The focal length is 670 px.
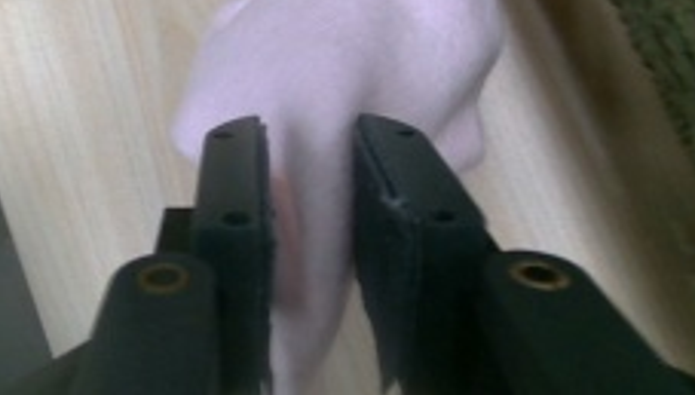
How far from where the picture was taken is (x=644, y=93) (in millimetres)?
170

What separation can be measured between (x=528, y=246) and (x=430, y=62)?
64mm

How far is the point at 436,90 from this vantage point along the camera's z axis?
0.442 feet

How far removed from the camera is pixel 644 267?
0.566 feet

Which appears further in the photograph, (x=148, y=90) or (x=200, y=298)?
(x=148, y=90)

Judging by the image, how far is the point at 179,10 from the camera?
0.184 metres

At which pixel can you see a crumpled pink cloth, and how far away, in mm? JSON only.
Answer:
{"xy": [368, 7], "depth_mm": 127}

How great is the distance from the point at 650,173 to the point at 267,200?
118mm

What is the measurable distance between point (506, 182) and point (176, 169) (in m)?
0.089

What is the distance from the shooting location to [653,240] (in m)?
0.172

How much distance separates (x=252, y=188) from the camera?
8.5cm

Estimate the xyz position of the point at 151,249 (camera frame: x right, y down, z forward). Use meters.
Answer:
(-0.057, 0.015, 0.190)

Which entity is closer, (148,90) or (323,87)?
(323,87)

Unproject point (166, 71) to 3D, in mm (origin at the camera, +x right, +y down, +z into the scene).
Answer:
(-52, -36, 186)

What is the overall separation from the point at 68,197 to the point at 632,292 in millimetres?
153

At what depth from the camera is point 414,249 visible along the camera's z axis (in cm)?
7.9

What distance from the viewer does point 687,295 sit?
17.2 cm

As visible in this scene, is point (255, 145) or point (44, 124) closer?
point (255, 145)
